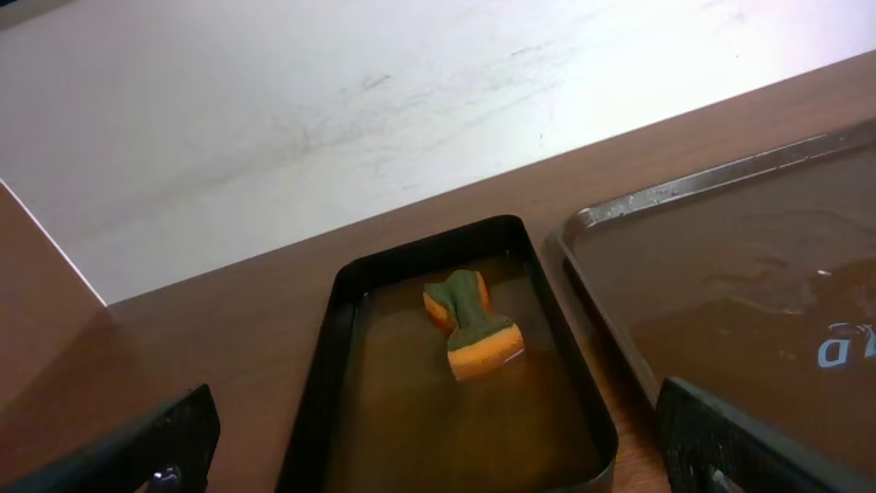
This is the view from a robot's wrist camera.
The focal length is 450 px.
Prompt: Is the sponge within a radius of 12 cm around the gripper fingertips?
Response: No.

Prompt: Robot: what's my move to the black tray @ (518, 436) in my own frame, on all axes (cm)?
Response: 4.9 to the right, 15.1 down, 12.3 forward

Prompt: In this picture, the brown tray @ (722, 260) is left of the gripper or right?
Response: right

Prompt: Along the gripper's pointing direction, how far is the fingertip plane from the brown tray @ (722, 260) (cm)? Digits only.
Response: 23.2

